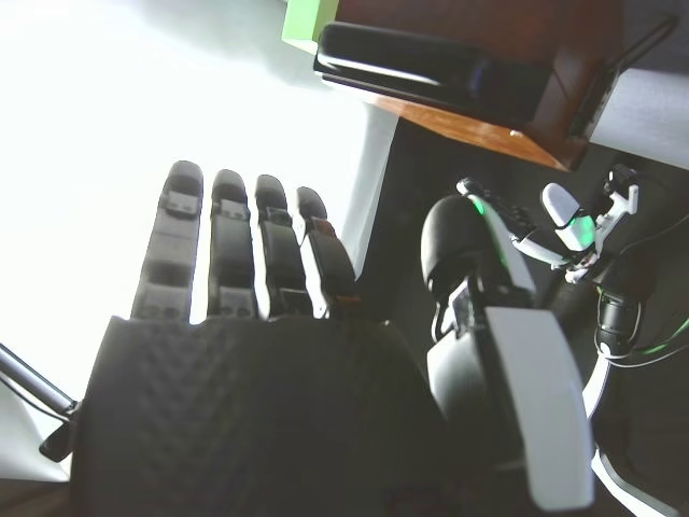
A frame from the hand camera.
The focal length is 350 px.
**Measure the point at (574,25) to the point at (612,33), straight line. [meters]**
0.069 m

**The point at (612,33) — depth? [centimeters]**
18.0 cm

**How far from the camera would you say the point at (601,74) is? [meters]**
0.186 m

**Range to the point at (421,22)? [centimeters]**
15.8 cm

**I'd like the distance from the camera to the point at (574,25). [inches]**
5.5 in

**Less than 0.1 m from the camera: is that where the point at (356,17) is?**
Nope

